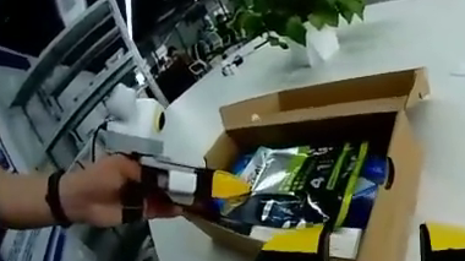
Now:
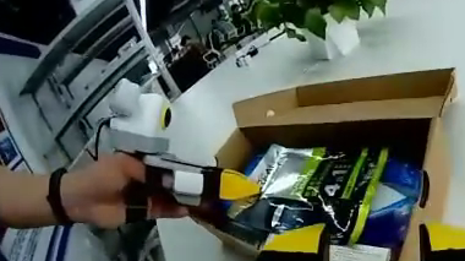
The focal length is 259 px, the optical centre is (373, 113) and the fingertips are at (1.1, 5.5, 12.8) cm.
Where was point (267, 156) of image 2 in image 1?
[255, 157]
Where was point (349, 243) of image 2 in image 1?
[333, 229]
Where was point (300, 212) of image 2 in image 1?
[288, 205]
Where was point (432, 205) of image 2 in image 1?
[399, 189]
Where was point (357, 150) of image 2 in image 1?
[339, 145]
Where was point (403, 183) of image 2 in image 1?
[374, 172]
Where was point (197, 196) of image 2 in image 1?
[191, 195]
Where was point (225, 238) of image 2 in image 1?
[217, 234]
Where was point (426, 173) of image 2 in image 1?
[391, 159]
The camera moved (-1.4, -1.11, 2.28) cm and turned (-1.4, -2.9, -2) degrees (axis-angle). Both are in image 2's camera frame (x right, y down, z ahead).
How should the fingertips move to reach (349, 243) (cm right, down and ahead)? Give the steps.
Same point in image 1: (333, 229)
Lens distortion: too large to triangulate
Estimated depth ≈ 17.9 cm
Right of the camera ≈ -1.8 cm
Down from the camera ≈ 9.9 cm
Offset = (right, down, depth) − fingertips = (-1.8, 9.9, 17.9) − (1.1, 5.5, 12.8) = (-2.9, 4.4, 5.1) cm
Between the fingers? no
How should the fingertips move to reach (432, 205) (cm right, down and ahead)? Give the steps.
Same point in image 1: (399, 189)
Lens distortion: too large to triangulate
Estimated depth ≈ 19.2 cm
Right of the camera ≈ 4.7 cm
Down from the camera ≈ 7.3 cm
Offset = (right, down, depth) − fingertips = (4.7, 7.3, 19.2) − (1.1, 5.5, 12.8) = (3.6, 1.8, 6.4) cm
Between the fingers? no
